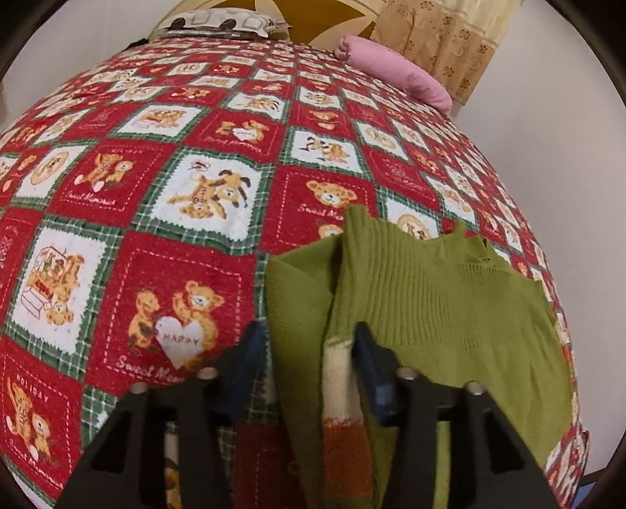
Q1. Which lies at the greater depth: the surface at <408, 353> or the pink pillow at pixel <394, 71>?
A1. pink pillow at pixel <394, 71>

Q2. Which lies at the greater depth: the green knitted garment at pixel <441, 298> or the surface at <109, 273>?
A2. green knitted garment at pixel <441, 298>

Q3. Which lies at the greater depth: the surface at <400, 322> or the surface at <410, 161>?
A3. surface at <410, 161>

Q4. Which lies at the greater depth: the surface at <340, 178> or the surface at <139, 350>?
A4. surface at <340, 178>

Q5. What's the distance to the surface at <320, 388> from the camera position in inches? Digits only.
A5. 3.7

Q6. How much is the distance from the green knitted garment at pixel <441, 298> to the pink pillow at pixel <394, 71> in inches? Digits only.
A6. 39.3

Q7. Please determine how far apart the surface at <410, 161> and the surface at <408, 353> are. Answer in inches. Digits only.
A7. 11.2

